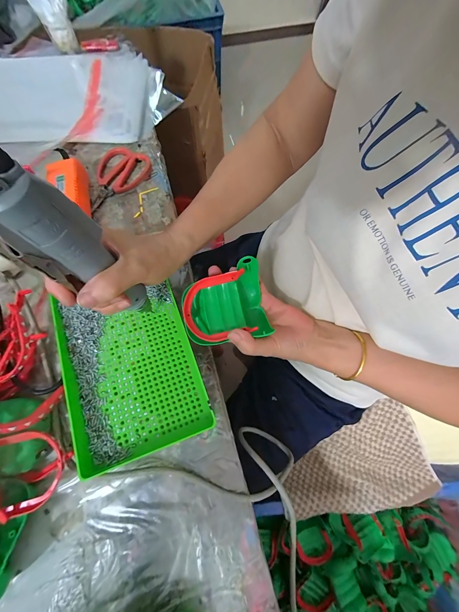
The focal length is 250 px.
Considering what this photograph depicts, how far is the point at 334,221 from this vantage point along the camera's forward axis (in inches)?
9.03

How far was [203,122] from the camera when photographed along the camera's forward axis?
0.81m

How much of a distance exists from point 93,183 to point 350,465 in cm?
75.2

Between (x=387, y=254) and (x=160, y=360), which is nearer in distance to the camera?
(x=387, y=254)

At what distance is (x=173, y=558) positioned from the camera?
25.8 cm

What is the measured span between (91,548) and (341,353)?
0.35 m

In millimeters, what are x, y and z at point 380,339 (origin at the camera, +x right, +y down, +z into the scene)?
(148, 33, 241)

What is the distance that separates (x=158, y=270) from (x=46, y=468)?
25.8 cm

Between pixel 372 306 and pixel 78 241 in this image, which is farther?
pixel 372 306

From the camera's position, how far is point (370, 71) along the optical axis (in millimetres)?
182

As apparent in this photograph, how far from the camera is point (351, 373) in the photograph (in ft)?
0.97

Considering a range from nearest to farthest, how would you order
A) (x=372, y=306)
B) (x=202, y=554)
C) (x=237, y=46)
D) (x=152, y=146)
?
(x=372, y=306)
(x=202, y=554)
(x=152, y=146)
(x=237, y=46)

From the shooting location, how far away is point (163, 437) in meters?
0.29

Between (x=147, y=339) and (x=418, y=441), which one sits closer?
(x=147, y=339)

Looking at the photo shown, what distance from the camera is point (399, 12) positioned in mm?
158

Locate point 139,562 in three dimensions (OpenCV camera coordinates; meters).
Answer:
(-0.093, 0.266, 0.256)

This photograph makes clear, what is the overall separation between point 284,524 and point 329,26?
797 millimetres

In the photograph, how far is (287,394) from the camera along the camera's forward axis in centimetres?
44.7

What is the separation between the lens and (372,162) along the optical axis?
190mm

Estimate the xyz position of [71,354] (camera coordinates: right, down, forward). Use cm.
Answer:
(-19.6, 6.0, 30.6)

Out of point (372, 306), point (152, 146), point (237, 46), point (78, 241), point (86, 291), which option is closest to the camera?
point (78, 241)

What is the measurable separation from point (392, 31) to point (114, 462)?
0.44 metres

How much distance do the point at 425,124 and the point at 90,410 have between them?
406 mm
